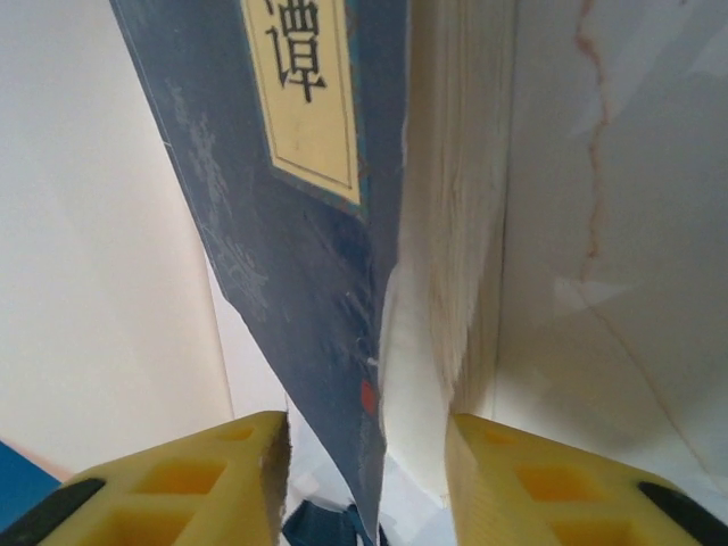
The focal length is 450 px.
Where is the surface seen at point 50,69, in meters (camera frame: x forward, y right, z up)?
(0.153, -0.107, 0.070)

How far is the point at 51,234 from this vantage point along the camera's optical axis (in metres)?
0.193

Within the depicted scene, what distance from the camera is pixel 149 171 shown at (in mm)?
203

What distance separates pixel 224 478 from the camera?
6.5 centimetres

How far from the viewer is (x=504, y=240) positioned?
0.245ft

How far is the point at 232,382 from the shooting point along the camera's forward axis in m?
0.360

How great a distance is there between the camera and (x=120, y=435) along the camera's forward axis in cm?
34.0

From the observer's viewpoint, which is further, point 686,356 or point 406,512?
point 406,512

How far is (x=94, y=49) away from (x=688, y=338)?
0.191 m

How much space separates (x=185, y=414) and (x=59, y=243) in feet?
0.776

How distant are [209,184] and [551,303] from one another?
9.0cm

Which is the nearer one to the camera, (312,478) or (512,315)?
(512,315)

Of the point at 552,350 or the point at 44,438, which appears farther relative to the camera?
the point at 44,438

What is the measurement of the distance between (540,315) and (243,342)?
0.713 feet

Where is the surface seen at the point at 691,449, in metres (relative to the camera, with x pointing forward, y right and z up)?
(0.071, 0.053, -0.028)

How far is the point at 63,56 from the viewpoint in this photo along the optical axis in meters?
0.152

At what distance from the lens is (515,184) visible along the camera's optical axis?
2.65 inches

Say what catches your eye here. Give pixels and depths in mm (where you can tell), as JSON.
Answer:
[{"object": "book", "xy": [307, 284]}, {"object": "page block", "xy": [455, 226], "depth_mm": 77}]
